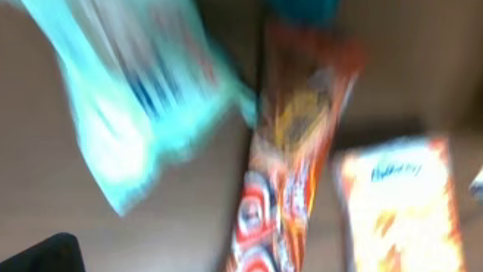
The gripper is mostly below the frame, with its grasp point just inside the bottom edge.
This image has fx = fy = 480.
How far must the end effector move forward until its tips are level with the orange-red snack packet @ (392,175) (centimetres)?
11
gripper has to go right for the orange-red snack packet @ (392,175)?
Yep
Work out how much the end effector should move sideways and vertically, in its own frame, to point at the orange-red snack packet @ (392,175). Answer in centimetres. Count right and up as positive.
(4, -6)
